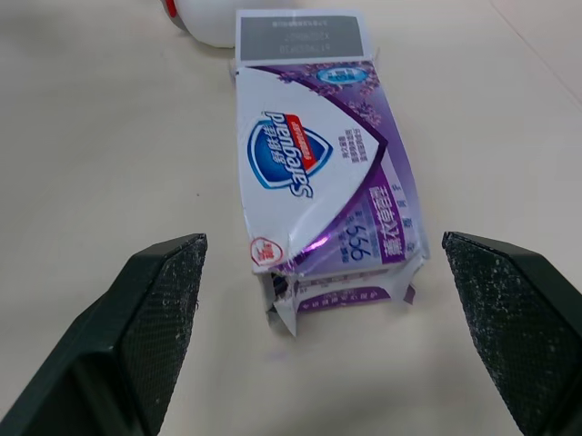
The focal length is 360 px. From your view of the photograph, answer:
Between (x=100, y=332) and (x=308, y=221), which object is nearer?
(x=100, y=332)

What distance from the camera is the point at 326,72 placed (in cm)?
14.8

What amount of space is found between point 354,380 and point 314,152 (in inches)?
3.00

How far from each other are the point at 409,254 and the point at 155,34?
7.66 inches

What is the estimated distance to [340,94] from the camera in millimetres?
140

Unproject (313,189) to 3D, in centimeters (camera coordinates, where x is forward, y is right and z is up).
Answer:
(11.6, 0.6, 1.0)

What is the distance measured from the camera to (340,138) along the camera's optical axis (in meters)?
0.127

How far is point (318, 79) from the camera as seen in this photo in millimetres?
145

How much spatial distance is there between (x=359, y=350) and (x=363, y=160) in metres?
0.064

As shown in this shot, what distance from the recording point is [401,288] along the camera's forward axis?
0.118 meters

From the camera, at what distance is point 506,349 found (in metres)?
0.075

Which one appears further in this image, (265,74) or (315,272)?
(265,74)

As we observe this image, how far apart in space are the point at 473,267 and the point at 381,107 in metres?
0.075

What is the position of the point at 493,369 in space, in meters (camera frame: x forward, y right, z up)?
(0.080, 0.045, -0.034)

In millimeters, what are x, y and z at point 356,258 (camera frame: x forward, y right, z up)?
(107, 19, -12)

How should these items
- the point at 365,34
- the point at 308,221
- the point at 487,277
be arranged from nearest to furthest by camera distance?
the point at 487,277 < the point at 308,221 < the point at 365,34

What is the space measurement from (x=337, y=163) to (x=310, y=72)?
51mm

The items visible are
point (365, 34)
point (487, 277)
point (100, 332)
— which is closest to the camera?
point (100, 332)

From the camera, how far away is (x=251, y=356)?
4.46 inches

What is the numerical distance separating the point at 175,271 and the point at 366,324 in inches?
2.82

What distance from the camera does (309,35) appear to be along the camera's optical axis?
0.535 feet

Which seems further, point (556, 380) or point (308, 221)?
point (308, 221)

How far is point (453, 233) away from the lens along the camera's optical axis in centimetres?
9.9
